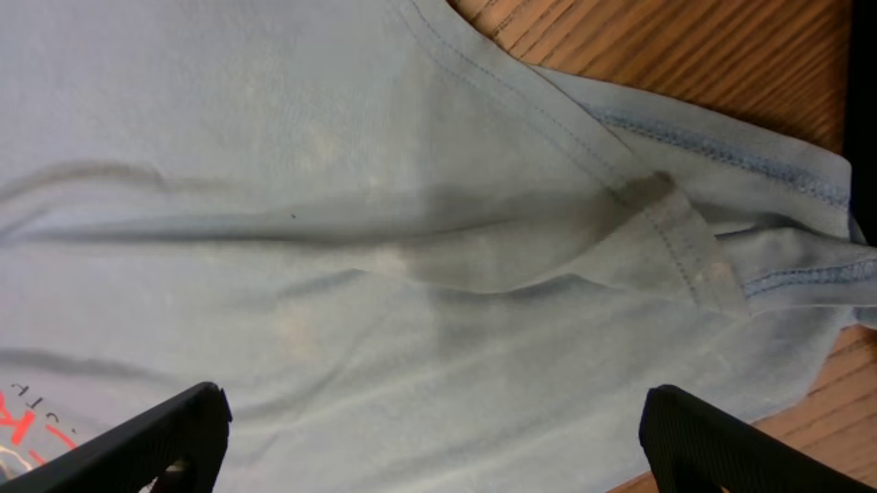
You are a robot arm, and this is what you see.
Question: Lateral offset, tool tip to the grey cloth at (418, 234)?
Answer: 0.3 inches left.

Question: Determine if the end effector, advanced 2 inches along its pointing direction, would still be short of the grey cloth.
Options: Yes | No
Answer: Yes

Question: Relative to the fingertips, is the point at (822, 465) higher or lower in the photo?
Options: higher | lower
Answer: lower

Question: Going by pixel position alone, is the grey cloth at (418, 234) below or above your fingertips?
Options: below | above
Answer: above

